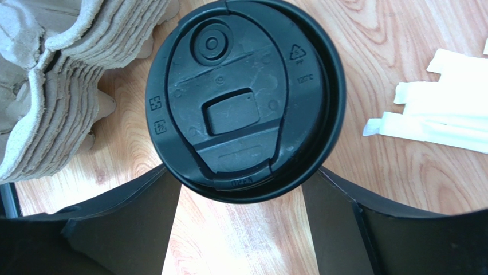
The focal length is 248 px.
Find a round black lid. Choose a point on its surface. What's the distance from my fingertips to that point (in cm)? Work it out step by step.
Where the fingertips would meet: pixel (239, 165), depth ≈ 14.9 cm
Round black lid: pixel (246, 97), depth ≈ 9.7 cm
Forward = object depth − fingertip depth = 9.7 − 14.9 = -5.2 cm
Right of the fingertips ≈ 0.3 cm
Down from the fingertips ≈ -3.2 cm
Total distance = √(forward² + right² + down²) = √((-5.2)² + 0.3² + (-3.2)²) = 6.1 cm
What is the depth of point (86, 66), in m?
0.18
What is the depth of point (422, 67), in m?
0.17
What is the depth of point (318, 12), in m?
0.19
